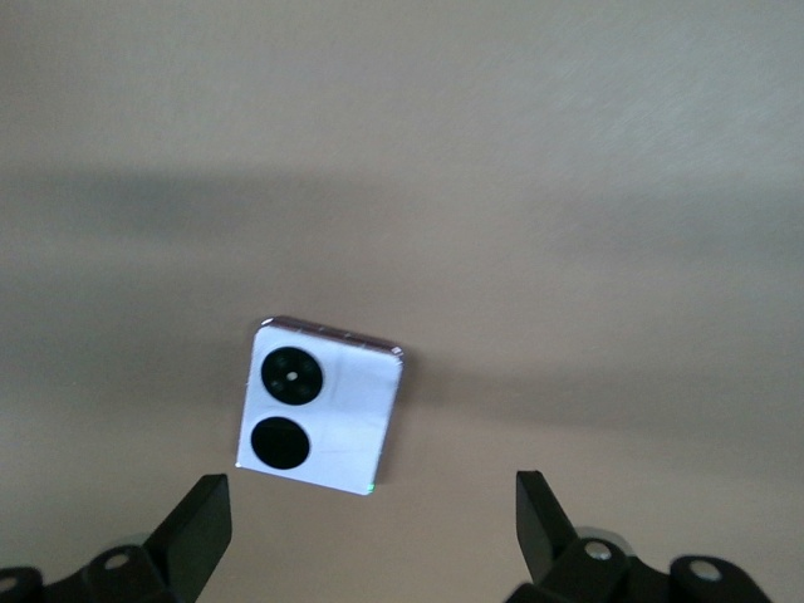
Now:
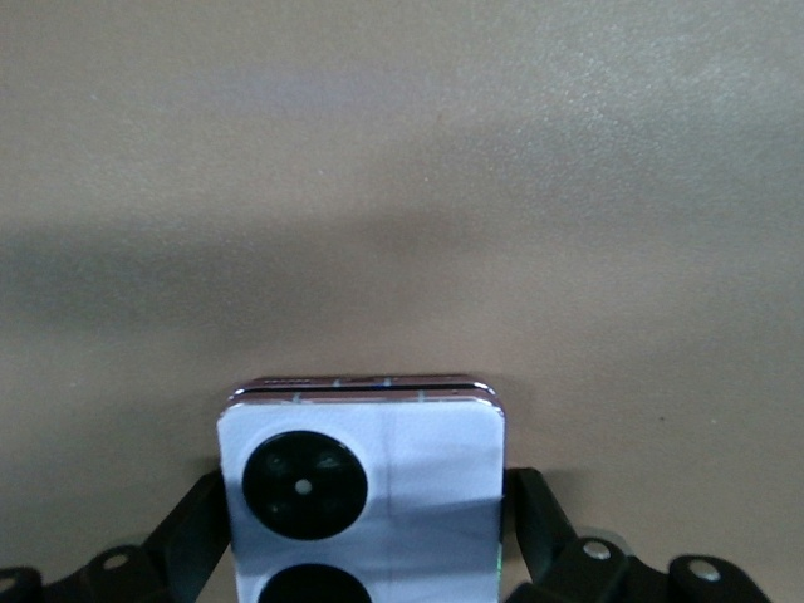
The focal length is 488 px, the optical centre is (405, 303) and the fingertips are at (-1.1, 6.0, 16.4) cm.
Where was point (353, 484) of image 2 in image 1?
[316, 381]
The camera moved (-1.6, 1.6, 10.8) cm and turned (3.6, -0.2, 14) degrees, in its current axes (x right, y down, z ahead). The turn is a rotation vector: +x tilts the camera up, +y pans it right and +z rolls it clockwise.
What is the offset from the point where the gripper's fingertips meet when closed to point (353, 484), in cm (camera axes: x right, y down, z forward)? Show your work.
In image 1: (316, 381)
Lens distortion: small
With the camera's turn undone = (316, 381) rotated by (-3.6, 0.2, -14) degrees = (342, 432)
Shift in y = 432 - 484 = -52 px
Pixels from centre = 432 - 303 = 129 px
Depth = (focal length × move down - pixels from centre × move ahead) / shift = (488 × 1.6 - 129 × 10.8) / (-52) = (780.8 - 1393.2) / (-52) = -612.4 / (-52) = 11.8 cm
Right of the camera = (x - centre x) × depth / focal length = (353 - 405) × 11.8 / 488 = -1.3 cm
Down from the camera = (y - centre y) × depth / focal length = (484 - 303) × 11.8 / 488 = 4.4 cm
Offset = (right, down, depth) - fingertips = (-1.3, 4.4, 11.8) - (-1.1, 6.0, 16.4) = (-0.2, -1.6, -4.6) cm
Between the fingers? no
